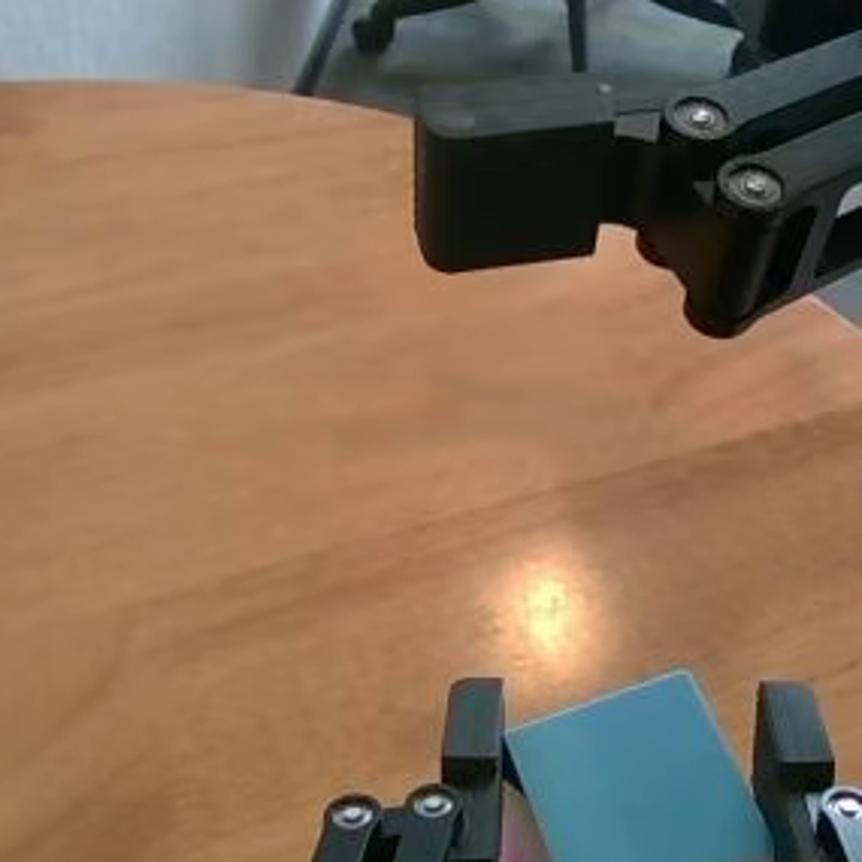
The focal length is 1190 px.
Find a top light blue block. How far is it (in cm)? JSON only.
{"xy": [627, 775], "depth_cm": 15.9}
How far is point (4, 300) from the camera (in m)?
0.344
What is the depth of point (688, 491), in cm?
32.2
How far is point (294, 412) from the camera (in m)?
0.327
